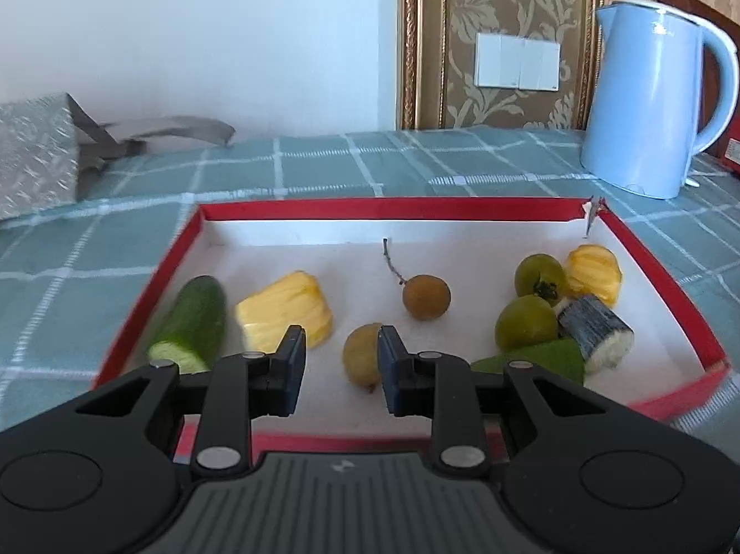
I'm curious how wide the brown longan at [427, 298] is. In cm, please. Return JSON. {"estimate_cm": 2.8}
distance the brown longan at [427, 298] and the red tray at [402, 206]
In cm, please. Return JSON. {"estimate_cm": 9.3}
